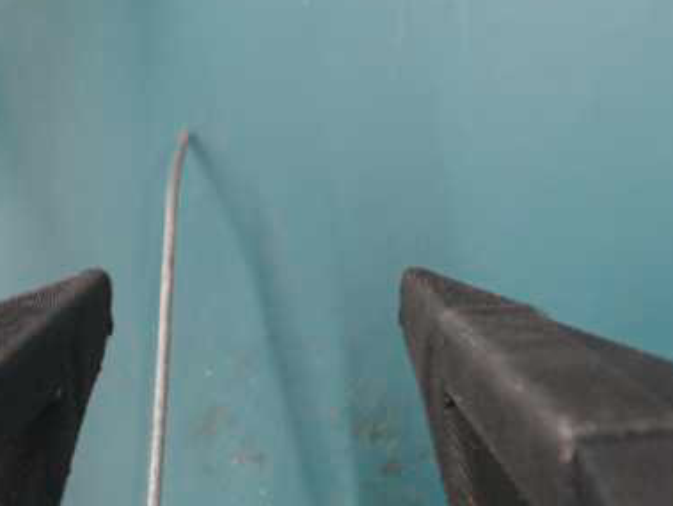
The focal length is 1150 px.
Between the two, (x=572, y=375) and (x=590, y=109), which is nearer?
(x=572, y=375)

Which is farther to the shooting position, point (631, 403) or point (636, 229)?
point (636, 229)

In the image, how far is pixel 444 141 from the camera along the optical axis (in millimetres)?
241

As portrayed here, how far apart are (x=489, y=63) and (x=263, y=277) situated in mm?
68

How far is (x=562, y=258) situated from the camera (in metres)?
0.231

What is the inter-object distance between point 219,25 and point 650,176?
3.78 inches

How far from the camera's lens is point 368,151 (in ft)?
0.786

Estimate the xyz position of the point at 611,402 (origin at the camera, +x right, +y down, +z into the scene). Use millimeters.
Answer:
(23, 13, 100)

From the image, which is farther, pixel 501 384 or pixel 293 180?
pixel 293 180

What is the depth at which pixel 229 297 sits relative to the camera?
0.746ft

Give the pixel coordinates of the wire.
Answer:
(160, 416)

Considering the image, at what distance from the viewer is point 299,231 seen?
0.233 m

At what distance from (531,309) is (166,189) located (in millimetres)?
121

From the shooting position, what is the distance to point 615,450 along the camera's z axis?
0.297ft

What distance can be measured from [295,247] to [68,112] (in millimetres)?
57

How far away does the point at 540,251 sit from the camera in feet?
0.761

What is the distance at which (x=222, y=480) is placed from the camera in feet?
0.704

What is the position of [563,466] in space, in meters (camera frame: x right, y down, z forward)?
(0.019, 0.018, 0.097)
